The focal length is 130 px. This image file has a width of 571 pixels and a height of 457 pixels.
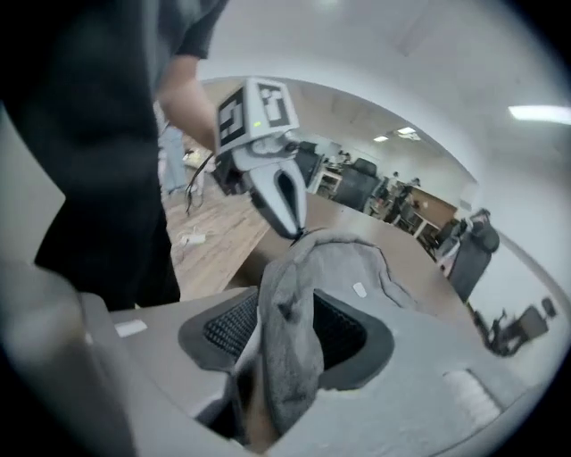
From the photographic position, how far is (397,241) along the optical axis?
516 mm

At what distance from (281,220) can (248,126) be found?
0.104 m

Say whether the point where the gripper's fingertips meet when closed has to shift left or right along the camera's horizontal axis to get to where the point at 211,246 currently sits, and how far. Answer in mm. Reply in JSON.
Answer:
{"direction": "left", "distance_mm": 688}

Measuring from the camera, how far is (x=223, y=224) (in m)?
1.477

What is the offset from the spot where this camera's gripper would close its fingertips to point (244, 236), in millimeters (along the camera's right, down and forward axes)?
(-425, 99, 1302)

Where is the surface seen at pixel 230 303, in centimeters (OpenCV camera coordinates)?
(-3.4, 5.0, 7.4)

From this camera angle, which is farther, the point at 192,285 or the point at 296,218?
the point at 192,285

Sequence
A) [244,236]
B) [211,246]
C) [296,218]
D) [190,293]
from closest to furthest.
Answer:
[296,218] < [190,293] < [211,246] < [244,236]

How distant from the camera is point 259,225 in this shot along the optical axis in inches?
64.78

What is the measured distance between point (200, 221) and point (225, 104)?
1586 millimetres

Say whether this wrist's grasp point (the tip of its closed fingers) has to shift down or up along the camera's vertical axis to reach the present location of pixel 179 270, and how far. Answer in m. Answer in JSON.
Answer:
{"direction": "down", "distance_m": 0.328}

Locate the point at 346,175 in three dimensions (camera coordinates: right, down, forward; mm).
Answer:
(766, -592, 1552)

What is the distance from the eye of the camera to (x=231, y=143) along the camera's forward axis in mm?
120

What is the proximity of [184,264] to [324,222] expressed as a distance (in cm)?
114.2

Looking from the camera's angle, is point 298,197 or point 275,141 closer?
point 275,141

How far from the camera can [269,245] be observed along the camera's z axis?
298 mm

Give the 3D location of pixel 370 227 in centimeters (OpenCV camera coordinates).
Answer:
(39.5, 2.0, 56.4)

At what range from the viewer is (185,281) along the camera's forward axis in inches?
33.07

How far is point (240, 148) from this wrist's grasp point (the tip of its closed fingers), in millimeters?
139

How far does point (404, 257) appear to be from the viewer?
1.337ft

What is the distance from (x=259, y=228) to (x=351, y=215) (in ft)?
3.852

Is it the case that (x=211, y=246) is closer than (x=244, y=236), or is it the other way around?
(x=211, y=246)

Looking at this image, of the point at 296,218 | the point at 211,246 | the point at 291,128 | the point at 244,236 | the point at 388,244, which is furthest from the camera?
the point at 244,236

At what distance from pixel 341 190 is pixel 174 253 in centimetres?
192.8

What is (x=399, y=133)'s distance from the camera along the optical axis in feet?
9.672

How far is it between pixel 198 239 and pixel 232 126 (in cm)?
136.9

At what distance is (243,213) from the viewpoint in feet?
5.788
